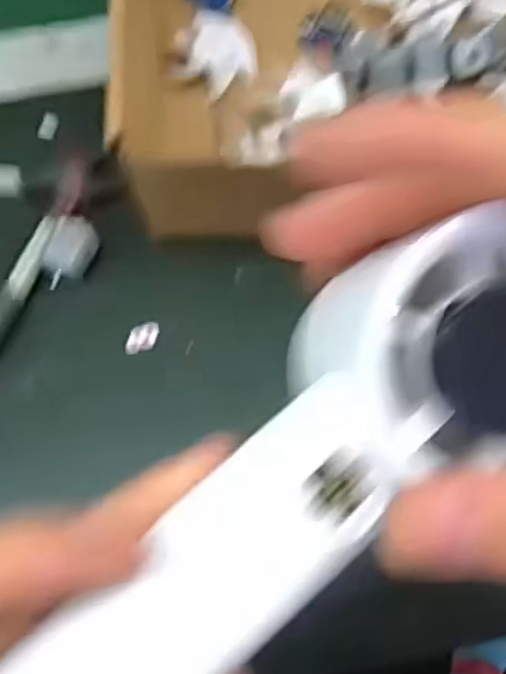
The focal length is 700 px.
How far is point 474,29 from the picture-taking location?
372 mm

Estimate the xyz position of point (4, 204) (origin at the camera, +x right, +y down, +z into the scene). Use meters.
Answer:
(-0.115, -0.059, 0.358)

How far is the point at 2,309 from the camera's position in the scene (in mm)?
329

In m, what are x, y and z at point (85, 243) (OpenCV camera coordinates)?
(-0.075, -0.039, 0.341)

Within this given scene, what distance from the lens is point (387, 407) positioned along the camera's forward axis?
0.440ft

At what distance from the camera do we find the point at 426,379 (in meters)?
0.136

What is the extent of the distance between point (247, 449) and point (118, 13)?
0.226 m

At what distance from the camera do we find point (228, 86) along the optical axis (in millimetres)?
371

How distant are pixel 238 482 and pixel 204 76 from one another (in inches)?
10.88

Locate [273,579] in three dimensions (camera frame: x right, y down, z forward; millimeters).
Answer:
(4, 49, 134)

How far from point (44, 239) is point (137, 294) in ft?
0.154

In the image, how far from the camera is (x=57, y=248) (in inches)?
13.31

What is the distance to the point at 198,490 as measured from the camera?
14.3 cm

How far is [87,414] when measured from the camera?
1.144ft

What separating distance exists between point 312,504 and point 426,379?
0.034 meters

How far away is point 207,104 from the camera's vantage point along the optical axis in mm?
370
